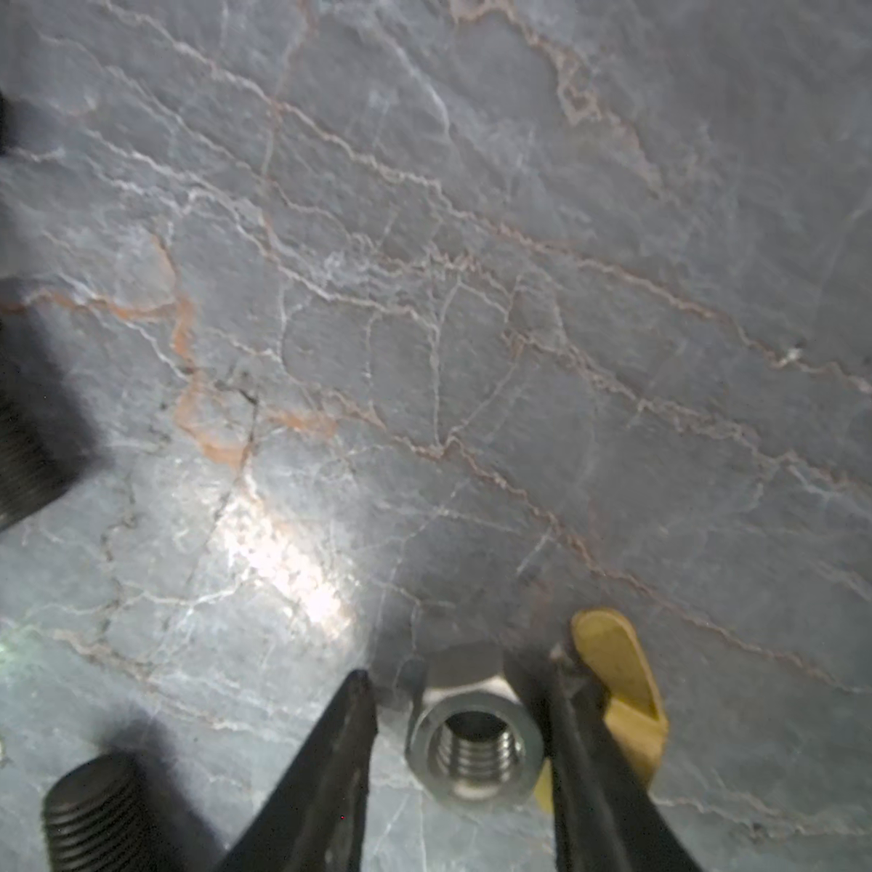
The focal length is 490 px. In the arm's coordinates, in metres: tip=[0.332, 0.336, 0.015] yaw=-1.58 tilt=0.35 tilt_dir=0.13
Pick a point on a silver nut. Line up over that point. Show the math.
Silver nut: pixel (474, 743)
Going straight down, the gripper lands at: (473, 708)
Offset right in the image ≈ 0.000 m
Offset up in the image ≈ -0.007 m
Image right, in the arm's axes = (cos(yaw), sin(yaw)) = (cos(-1.58), sin(-1.58)) = (-0.009, -1.000)
Image up, in the arm's axes = (-sin(yaw), cos(yaw)) = (1.000, -0.009)
Move = offset right × image right + offset up × image up = 0.000 × (-0.009, -1.000) + (-0.007) × (1.000, -0.009) = (-0.007, 0.000) m
Target = tip + move = (0.332, 0.336) + (-0.007, 0.000) = (0.325, 0.336) m
Distance to move = √((-0.007)² + 0.000²) = 0.007 m
Lined up before moving (within 0.02 m)? 0.007 < 0.02, so yes
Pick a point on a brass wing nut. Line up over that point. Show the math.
Brass wing nut: pixel (622, 679)
Going straight down, the gripper lands at: (473, 708)
Offset right in the image ≈ 0.028 m
Offset up in the image ≈ 0.007 m
Image right, in the arm's axes = (cos(yaw), sin(yaw)) = (cos(-1.58), sin(-1.58)) = (-0.009, -1.000)
Image up, in the arm's axes = (-sin(yaw), cos(yaw)) = (1.000, -0.009)
Move = offset right × image right + offset up × image up = 0.028 × (-0.009, -1.000) + 0.007 × (1.000, -0.009) = (0.007, -0.028) m
Target = tip + move = (0.332, 0.336) + (0.007, -0.028) = (0.339, 0.308) m
Distance to move = √(0.007² + (-0.028)²) = 0.029 m
Lined up before moving (within 0.02 m)? 0.029 ≥ 0.02, so no
